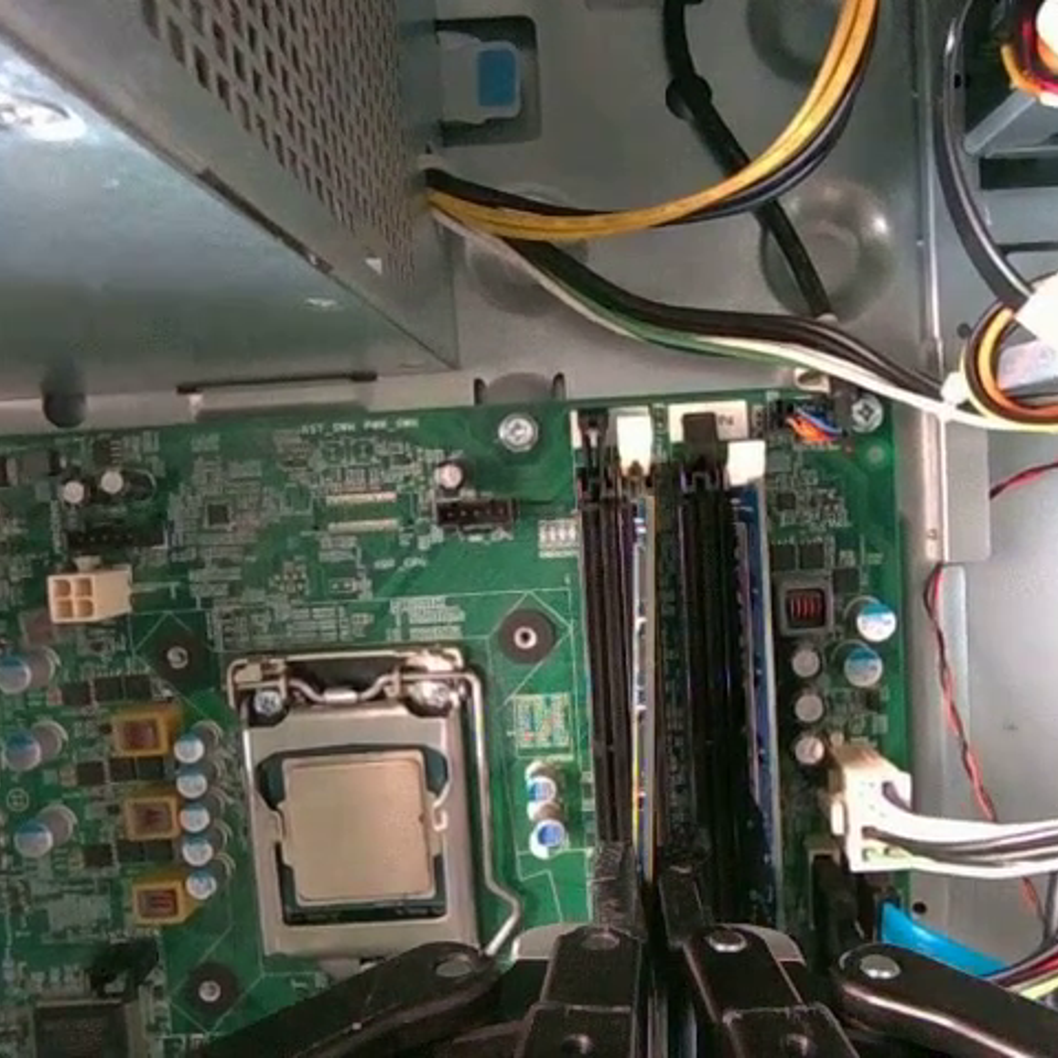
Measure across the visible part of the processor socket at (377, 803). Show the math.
True size ≈ 4.6 cm
Opposite edges: (250, 809), (468, 800)
Size in pixels = √((468 - 250)² + (809 - 800)²) = 218 px
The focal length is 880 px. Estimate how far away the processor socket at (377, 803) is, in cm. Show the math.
Distance = focal length × true size / size in pixels = 880 × 4.6 / 218 = 18.6 cm
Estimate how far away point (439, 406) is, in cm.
19.1
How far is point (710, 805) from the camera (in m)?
0.181
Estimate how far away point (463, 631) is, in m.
0.187
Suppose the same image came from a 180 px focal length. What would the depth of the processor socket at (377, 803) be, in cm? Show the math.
Distance = focal length × true size / size in pixels = 180 × 4.6 / 218 = 3.8 cm
